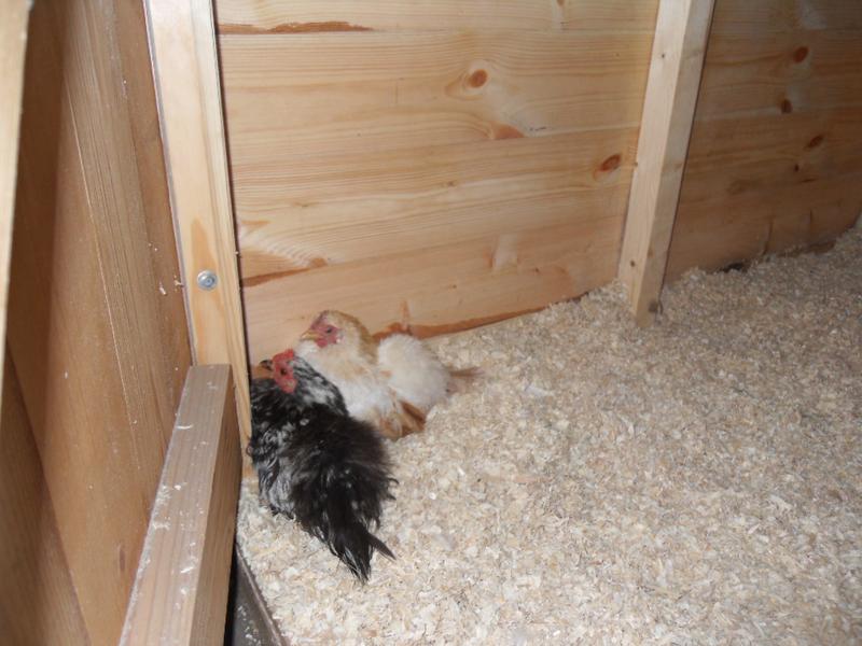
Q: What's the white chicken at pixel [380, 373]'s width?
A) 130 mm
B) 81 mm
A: A
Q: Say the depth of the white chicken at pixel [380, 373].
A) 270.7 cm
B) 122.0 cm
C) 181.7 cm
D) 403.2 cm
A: B
